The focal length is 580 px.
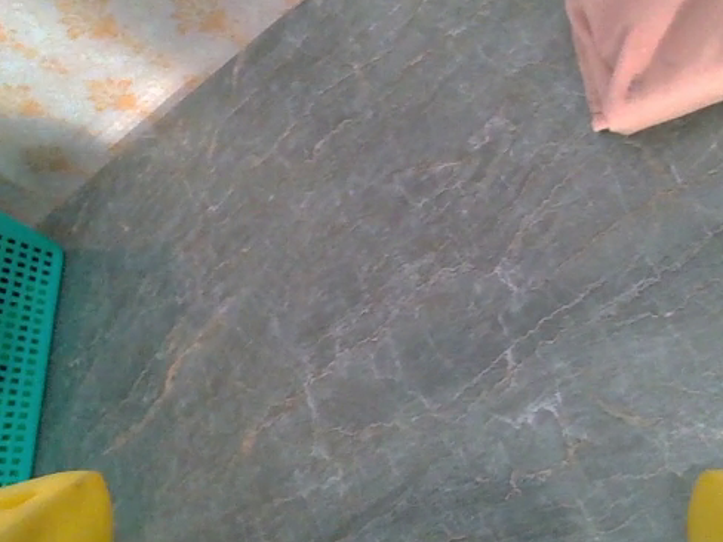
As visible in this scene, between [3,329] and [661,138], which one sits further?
[3,329]

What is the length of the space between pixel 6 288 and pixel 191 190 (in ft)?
0.748

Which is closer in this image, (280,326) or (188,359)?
(280,326)

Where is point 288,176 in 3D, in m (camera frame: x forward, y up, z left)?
(0.434, 0.069, 0.054)

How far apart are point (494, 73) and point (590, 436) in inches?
8.14

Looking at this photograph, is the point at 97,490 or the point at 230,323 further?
the point at 230,323

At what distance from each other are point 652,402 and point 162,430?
360mm

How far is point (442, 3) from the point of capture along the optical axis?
1.228 feet

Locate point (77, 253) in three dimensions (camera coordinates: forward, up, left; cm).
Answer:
(63.8, 1.8, 30.3)

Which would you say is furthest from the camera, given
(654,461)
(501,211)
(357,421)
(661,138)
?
(357,421)

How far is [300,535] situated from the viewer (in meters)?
0.338

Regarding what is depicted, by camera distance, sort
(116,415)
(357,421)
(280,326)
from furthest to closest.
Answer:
(116,415) → (280,326) → (357,421)

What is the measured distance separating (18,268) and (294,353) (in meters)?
0.378

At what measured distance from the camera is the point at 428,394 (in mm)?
305

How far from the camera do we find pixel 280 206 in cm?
43.0

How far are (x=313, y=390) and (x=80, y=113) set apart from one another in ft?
1.421

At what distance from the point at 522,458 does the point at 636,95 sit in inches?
6.62

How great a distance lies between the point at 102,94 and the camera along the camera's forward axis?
59.1 cm

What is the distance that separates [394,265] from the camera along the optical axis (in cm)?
34.4

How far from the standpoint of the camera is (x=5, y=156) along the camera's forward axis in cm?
66.6

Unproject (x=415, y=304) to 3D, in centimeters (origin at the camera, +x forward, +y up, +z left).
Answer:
(32.7, -1.9, -3.1)

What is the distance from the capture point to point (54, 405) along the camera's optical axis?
58.5cm

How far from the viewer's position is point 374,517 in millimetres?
308
